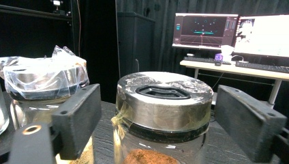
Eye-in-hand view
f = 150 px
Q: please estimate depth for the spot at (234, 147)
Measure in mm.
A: 188
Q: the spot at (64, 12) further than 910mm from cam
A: Yes.
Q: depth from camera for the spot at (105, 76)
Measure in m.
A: 1.413
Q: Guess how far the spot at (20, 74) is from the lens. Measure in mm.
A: 93
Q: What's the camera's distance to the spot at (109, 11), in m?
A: 1.196
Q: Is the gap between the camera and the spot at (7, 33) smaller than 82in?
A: Yes.
